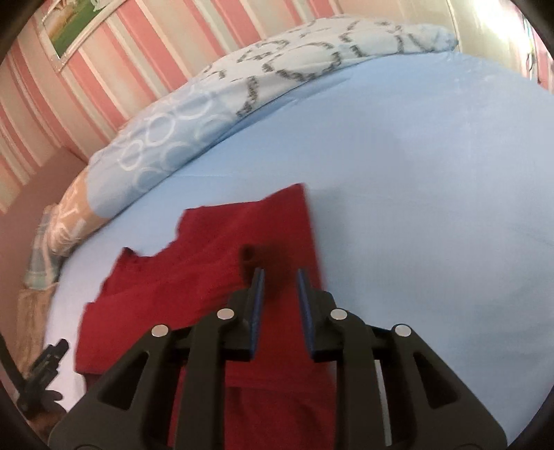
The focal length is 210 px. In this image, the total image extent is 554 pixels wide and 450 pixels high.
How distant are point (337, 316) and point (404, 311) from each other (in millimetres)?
74

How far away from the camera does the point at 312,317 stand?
7.6cm

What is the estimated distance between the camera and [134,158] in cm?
41.6

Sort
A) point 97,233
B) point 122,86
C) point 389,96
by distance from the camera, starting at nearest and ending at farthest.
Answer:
point 389,96 → point 97,233 → point 122,86

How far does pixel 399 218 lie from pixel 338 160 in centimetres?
10.4

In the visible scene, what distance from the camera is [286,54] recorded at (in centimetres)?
37.0

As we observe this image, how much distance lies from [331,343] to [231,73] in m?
0.54

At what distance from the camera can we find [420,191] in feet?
0.52

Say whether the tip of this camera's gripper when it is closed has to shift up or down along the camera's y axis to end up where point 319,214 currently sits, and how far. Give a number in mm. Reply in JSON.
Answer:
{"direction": "up", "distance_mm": 43}

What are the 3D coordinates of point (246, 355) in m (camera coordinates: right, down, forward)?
(-0.011, 0.046, 0.062)

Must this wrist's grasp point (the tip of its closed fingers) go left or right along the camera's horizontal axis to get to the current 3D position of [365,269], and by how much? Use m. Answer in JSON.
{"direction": "right", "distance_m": 0.063}

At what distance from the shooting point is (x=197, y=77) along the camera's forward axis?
0.54m

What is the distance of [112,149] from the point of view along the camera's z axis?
44.2 cm

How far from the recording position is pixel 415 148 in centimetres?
18.7

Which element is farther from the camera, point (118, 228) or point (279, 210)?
point (118, 228)

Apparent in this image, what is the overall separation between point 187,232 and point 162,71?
1.35m

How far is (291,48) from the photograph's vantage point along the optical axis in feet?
1.25

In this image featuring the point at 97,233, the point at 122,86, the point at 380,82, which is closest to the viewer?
the point at 380,82

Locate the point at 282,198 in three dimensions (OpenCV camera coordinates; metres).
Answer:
(0.005, -0.020, 0.184)

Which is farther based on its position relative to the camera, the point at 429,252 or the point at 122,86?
the point at 122,86

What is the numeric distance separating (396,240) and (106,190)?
637mm

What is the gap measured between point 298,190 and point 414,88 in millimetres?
299

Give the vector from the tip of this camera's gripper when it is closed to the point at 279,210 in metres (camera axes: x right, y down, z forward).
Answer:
(0.001, -0.046, 0.050)

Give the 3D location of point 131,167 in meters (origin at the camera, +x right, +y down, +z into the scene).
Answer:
(-0.355, -0.132, 0.421)

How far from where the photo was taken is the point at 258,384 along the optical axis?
0.357ft

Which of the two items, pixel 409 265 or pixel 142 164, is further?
pixel 142 164

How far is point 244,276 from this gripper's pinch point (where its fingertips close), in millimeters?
30
